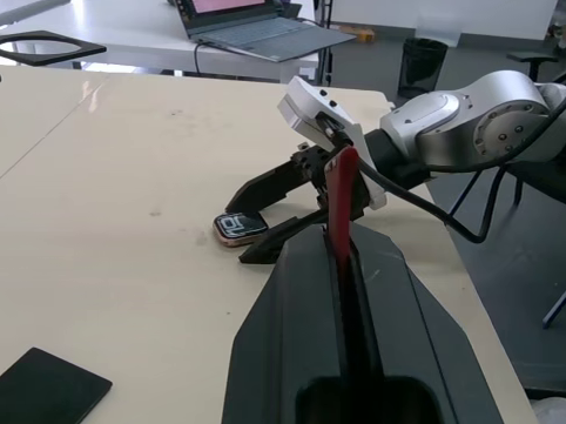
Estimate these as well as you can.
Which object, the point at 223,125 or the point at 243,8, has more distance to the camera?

That's the point at 243,8.

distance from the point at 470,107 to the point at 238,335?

Roughly 30.0 cm in a straight line.

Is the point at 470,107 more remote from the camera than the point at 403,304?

yes

